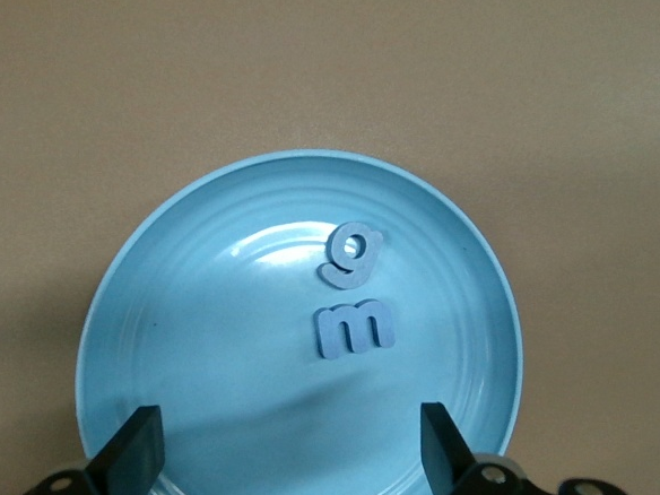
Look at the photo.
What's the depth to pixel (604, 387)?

9.7 inches

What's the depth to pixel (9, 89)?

7.2 inches

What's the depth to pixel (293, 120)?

8.3 inches

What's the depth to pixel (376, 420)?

8.4 inches

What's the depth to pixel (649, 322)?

9.9 inches

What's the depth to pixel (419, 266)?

8.5 inches

